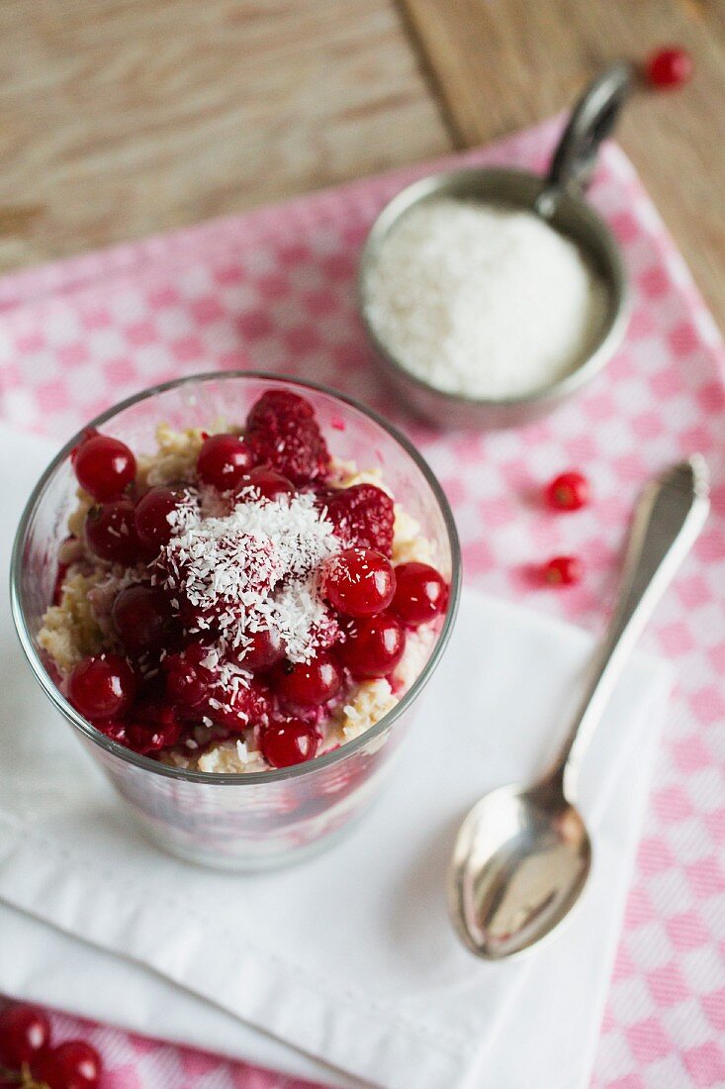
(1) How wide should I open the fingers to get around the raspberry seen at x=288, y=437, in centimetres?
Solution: 1.8 centimetres
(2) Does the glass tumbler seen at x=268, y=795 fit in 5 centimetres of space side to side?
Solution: nope
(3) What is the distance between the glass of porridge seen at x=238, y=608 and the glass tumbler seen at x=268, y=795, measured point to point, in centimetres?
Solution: 3.5 centimetres
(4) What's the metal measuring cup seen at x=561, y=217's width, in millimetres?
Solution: 61 millimetres
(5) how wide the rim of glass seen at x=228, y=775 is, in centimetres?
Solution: 7.6 centimetres
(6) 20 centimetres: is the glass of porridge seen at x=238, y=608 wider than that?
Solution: nope
